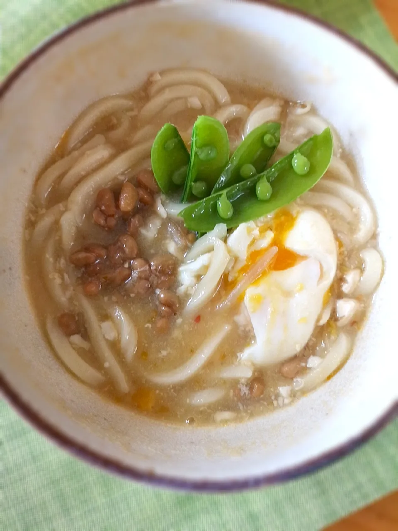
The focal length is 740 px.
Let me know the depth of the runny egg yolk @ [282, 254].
28.9 centimeters
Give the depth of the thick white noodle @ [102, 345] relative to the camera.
28.0 centimeters
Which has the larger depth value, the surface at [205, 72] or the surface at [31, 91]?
the surface at [205, 72]
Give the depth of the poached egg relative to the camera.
28.6 centimeters
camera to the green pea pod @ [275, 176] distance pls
28.8 centimeters
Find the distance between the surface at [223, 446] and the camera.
26.6 centimeters
